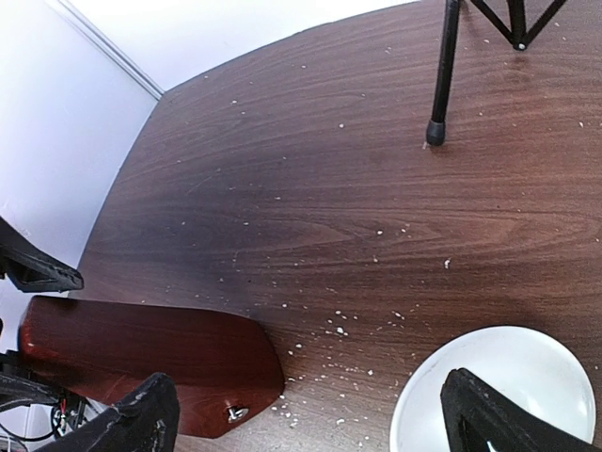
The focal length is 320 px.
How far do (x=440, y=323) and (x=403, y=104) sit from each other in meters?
0.24

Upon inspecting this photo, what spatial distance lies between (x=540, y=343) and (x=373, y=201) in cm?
19.4

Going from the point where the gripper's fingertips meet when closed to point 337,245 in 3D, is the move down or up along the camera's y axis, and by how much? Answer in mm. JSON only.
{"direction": "up", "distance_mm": 35}

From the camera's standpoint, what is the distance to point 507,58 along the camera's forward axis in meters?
0.29

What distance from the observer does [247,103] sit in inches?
19.54

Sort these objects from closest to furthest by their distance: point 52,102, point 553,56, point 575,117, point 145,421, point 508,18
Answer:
1. point 145,421
2. point 575,117
3. point 553,56
4. point 508,18
5. point 52,102

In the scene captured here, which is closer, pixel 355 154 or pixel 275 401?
pixel 275 401

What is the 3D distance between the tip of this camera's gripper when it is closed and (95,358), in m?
0.14

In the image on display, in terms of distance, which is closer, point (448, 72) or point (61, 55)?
point (448, 72)

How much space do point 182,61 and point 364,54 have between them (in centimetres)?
50.7

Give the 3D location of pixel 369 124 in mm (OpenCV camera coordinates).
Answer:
(72, -111, 342)

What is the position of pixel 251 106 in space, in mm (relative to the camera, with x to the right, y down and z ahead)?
(-86, -187, 485)

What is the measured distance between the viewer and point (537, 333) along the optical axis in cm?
13.5

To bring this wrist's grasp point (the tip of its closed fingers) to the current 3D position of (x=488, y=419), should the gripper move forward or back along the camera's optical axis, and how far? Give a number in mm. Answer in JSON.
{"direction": "back", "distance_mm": 29}

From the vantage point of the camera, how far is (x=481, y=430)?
0.214 feet

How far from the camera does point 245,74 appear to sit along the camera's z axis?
55.9 centimetres

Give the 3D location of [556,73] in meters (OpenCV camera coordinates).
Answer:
(0.274, -0.163, 0.246)

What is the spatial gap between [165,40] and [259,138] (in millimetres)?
469

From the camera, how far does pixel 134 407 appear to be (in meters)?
0.07

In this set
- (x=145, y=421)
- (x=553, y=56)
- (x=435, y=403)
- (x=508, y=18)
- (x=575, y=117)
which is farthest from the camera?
(x=508, y=18)

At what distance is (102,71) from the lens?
2.172 feet

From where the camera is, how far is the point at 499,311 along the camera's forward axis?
0.646ft

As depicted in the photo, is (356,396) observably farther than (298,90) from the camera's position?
No

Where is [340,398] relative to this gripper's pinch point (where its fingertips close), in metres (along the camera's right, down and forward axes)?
(0.026, 0.083, 0.132)

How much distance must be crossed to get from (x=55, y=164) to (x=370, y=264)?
72.6 cm

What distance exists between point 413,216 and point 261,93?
1.129ft

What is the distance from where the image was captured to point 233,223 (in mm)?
375
